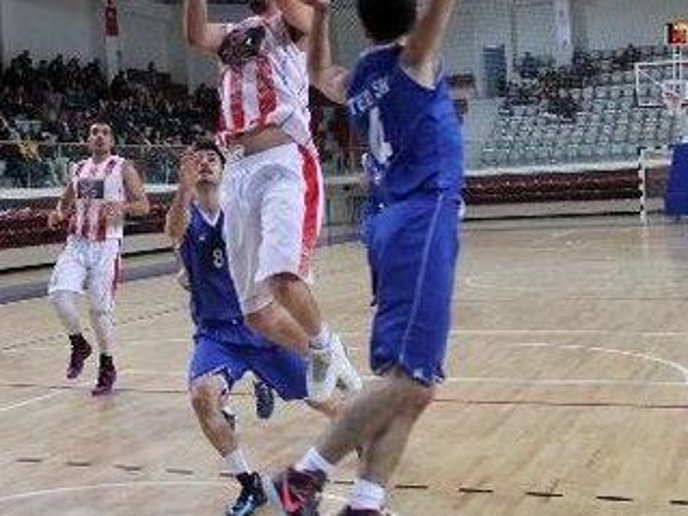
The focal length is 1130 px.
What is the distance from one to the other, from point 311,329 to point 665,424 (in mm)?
2800

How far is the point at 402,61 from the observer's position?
3448 mm

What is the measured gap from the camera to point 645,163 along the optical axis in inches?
1122

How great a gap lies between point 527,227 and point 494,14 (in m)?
8.86

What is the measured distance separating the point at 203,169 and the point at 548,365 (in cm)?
379

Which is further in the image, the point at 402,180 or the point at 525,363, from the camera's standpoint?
the point at 525,363

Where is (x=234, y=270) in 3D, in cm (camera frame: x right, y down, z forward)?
(-44, 5, 447)

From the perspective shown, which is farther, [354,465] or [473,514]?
[354,465]

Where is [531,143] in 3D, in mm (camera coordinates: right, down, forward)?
(5031, -3102, 31050)

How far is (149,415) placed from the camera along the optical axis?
7192mm

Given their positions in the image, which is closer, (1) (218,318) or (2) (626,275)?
(1) (218,318)

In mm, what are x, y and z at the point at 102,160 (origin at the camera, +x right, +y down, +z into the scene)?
(-1820, -729, 8406)

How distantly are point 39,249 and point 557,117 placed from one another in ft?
51.1

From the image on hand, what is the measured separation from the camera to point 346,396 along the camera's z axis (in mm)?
5584

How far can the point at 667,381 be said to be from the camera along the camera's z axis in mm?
7771

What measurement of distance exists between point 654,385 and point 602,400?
594 millimetres

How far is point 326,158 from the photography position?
30.4 meters

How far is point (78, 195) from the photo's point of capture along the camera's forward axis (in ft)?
27.2

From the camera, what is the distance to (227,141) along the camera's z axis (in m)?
4.54

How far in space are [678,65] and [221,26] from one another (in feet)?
82.7

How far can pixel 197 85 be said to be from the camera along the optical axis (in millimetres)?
35216

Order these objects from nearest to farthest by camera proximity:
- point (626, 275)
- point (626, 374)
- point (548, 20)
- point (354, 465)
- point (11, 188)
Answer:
1. point (354, 465)
2. point (626, 374)
3. point (626, 275)
4. point (11, 188)
5. point (548, 20)

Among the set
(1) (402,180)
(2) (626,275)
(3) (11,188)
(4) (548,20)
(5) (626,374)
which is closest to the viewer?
(1) (402,180)
